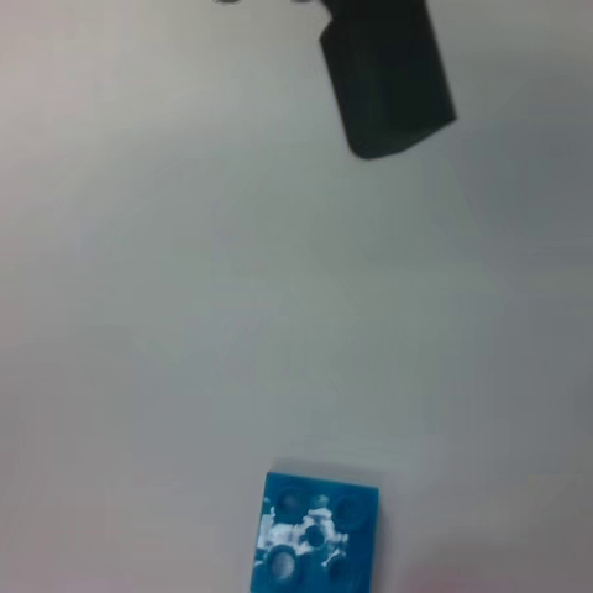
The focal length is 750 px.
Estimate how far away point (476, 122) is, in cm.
24.8
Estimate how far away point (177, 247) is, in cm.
23.5
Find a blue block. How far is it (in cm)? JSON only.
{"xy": [315, 535], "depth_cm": 19.9}
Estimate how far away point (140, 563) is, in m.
0.204
